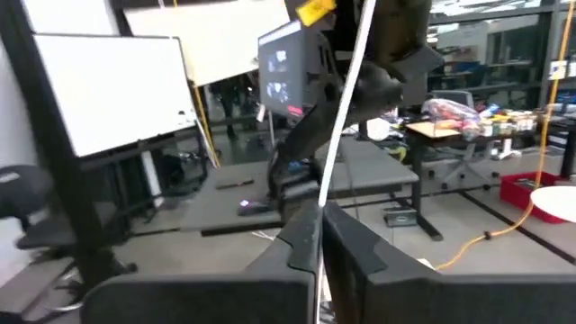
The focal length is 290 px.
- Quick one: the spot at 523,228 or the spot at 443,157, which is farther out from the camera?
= spot at 443,157
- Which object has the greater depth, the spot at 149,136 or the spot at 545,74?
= spot at 545,74
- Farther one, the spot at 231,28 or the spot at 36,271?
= spot at 231,28
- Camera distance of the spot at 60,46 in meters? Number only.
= 2.10
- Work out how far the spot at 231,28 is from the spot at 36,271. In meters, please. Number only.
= 2.84
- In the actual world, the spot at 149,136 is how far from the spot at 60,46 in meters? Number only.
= 0.94
